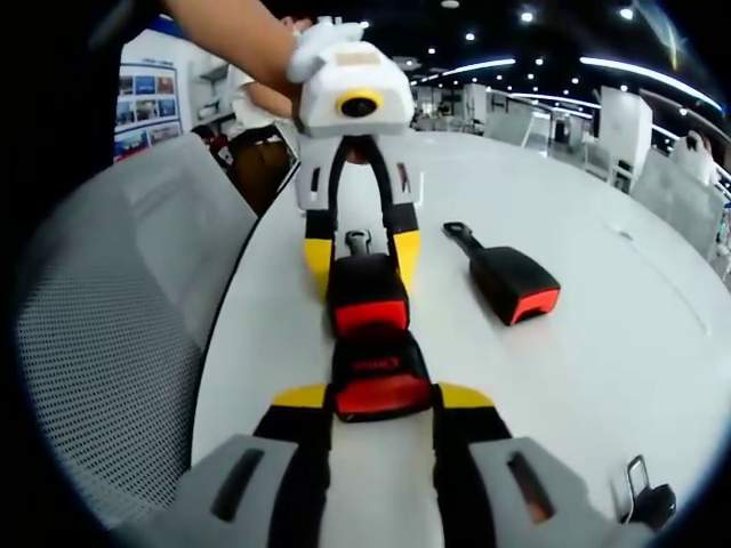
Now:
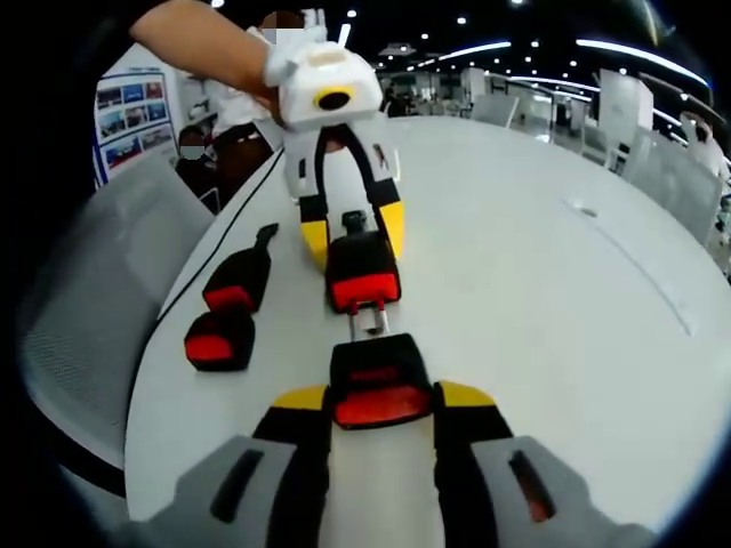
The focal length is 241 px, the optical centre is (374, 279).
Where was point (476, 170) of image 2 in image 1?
[528, 191]
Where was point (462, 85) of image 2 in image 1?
[463, 100]
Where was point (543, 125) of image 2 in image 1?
[541, 141]
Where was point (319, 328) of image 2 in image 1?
[490, 343]
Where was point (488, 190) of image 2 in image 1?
[548, 211]
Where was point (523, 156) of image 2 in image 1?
[553, 178]
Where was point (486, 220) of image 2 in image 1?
[562, 240]
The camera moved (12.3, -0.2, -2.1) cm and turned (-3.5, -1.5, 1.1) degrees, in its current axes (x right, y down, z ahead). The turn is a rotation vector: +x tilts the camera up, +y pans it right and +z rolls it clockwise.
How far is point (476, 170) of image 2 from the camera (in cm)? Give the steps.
Match in image 1: (528, 191)
Lens distortion: too large to triangulate
Depth ≈ 39.1 cm
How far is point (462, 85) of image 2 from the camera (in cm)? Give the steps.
Match in image 1: (463, 100)
Lens distortion: too large to triangulate
Depth ≈ 409.9 cm
